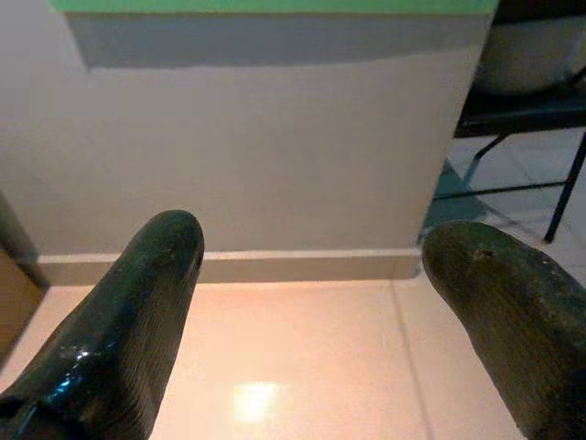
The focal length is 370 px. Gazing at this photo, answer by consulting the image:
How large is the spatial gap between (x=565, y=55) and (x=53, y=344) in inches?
41.45

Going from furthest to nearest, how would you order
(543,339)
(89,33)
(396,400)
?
(396,400)
(89,33)
(543,339)

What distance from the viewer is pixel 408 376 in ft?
2.629

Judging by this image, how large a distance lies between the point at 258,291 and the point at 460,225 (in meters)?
0.873

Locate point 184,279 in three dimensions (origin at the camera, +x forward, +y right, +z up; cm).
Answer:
(8.3, -2.4, -1.4)

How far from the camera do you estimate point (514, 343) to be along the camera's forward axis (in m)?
0.070

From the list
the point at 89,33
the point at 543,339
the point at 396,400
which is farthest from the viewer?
the point at 396,400

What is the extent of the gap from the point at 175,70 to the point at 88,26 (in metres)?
0.127

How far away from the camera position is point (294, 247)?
88.2cm

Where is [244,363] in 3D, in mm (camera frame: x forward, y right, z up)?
(814, -106, -325)

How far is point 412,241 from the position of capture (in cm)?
88.5

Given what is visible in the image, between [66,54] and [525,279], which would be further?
[66,54]

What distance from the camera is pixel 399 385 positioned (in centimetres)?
78.9

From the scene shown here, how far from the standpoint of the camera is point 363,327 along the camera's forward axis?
87.3 centimetres

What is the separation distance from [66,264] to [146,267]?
0.967m

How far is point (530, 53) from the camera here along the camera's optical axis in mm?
793

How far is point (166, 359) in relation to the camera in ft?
0.244

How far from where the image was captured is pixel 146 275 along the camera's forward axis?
0.069 metres

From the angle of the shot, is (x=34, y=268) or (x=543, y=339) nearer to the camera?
(x=543, y=339)

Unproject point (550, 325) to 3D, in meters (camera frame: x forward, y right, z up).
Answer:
(0.061, 0.043, -0.018)

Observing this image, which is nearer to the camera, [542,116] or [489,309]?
[489,309]

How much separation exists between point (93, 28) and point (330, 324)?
729 mm

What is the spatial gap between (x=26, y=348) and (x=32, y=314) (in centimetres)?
8.4
